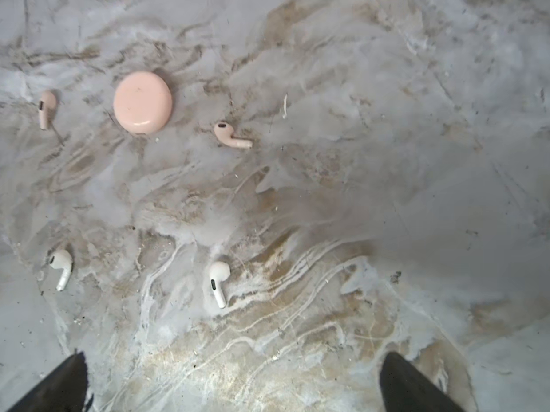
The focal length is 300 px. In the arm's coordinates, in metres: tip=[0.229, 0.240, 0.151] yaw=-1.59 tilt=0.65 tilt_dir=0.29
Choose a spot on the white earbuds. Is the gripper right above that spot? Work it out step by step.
White earbuds: pixel (218, 280)
Spot straight below the gripper: (271, 299)
Gap right in the picture ≈ -0.040 m
Gap up in the picture ≈ 0.013 m
Picture right, in the arm's axes = (cos(yaw), sin(yaw)) = (cos(-1.59), sin(-1.59)) = (-0.019, -1.000)
Picture up, in the arm's axes = (-sin(yaw), cos(yaw)) = (1.000, -0.019)
Move = gap right · picture right + gap up · picture up = -0.040 · (-0.019, -1.000) + 0.013 · (1.000, -0.019) = (0.014, 0.040) m
New position = tip + move = (0.229, 0.240) + (0.014, 0.040) = (0.243, 0.280) m
Distance to move = √(0.014² + 0.040²) = 0.042 m
Lined up (within 0.02 m)? 0.042 ≥ 0.02, so no
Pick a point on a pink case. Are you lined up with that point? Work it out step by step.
Pink case: pixel (143, 102)
Spot straight below the gripper: (271, 299)
Gap right in the picture ≈ -0.098 m
Gap up in the picture ≈ 0.145 m
Picture right, in the arm's axes = (cos(yaw), sin(yaw)) = (cos(-1.59), sin(-1.59)) = (-0.019, -1.000)
Picture up, in the arm's axes = (-sin(yaw), cos(yaw)) = (1.000, -0.019)
Move = gap right · picture right + gap up · picture up = -0.098 · (-0.019, -1.000) + 0.145 · (1.000, -0.019) = (0.147, 0.095) m
New position = tip + move = (0.229, 0.240) + (0.147, 0.095) = (0.376, 0.335) m
Distance to move = √(0.147² + 0.095²) = 0.175 m
Lined up (within 0.02 m)? 0.175 ≥ 0.02, so no
